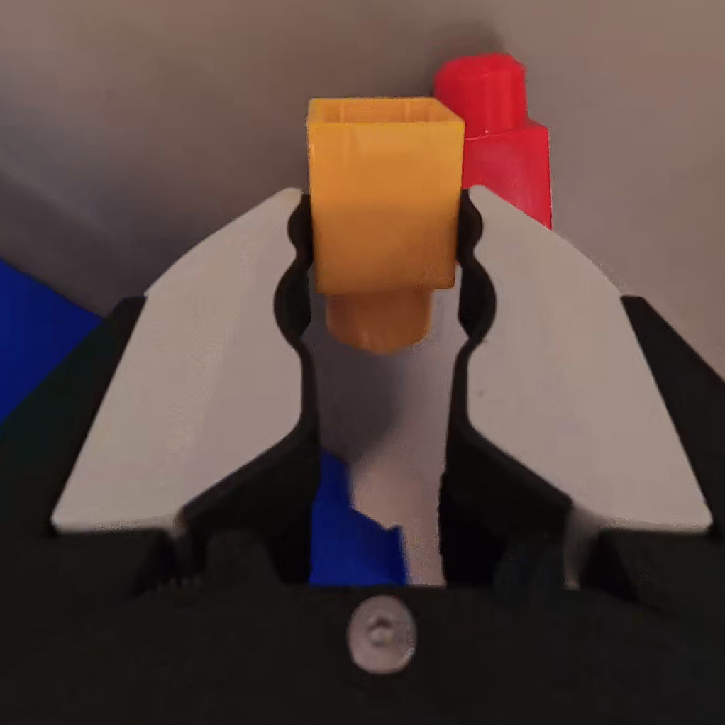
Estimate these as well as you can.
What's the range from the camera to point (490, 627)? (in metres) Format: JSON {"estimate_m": 0.055}
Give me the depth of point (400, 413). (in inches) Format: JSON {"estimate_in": 9.2}
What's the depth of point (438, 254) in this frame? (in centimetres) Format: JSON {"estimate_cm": 12.2}
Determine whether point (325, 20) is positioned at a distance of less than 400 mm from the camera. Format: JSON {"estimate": true}
